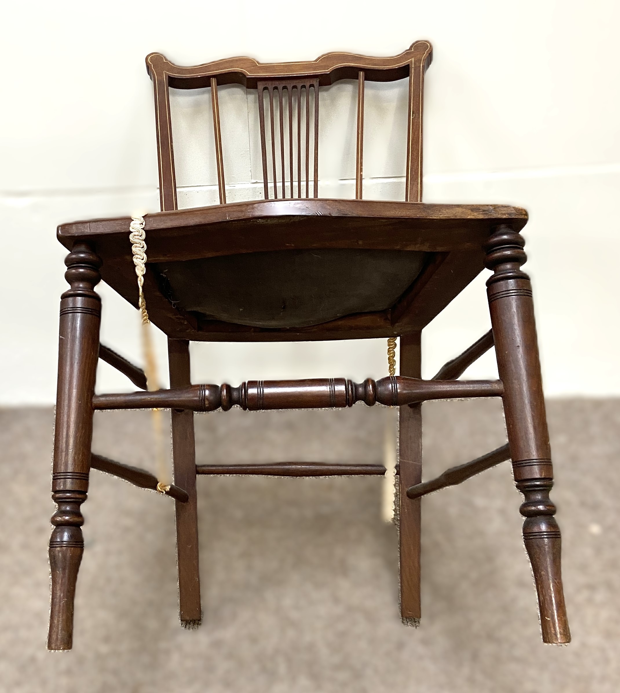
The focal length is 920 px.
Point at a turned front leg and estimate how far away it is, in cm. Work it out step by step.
Pixel: (526, 420)
Edge pixels: (502, 226), (557, 641)
Size in pixels = sqrt((557 - 502)^2 + (641 - 226)^2) = 419 px
True size: about 36.4 cm
Distance from the camera = focal length * true size / size in pixels = 920 * 36.4 / 419 = 79.9 cm
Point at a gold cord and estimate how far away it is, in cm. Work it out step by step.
Pixel: (148, 344)
Edge pixels: (135, 218), (164, 492)
Size in pixels = sqrt((164 - 135)^2 + (492 - 218)^2) = 276 px
True size: about 26.8 cm
Distance from the camera = focal length * true size / size in pixels = 920 * 26.8 / 276 = 89.3 cm
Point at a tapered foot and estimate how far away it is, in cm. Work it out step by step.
Pixel: (544, 558)
Edge pixels: (533, 480), (557, 644)
Size in pixels = sqrt((557 - 533)^2 + (644 - 480)^2) = 166 px
True size: about 14.0 cm
Distance from the camera = focal length * true size / size in pixels = 920 * 14.0 / 166 = 77.6 cm
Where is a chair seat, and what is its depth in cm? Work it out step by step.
Pixel: (297, 264)
Edge pixels: (68, 246), (522, 226)
Size in pixels = sqrt((522 - 68)^2 + (246 - 226)^2) = 454 px
True size: about 42.3 cm
Distance from the camera = focal length * true size / size in pixels = 920 * 42.3 / 454 = 85.7 cm
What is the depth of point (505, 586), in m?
1.168
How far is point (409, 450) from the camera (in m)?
1.099
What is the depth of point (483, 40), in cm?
113.5
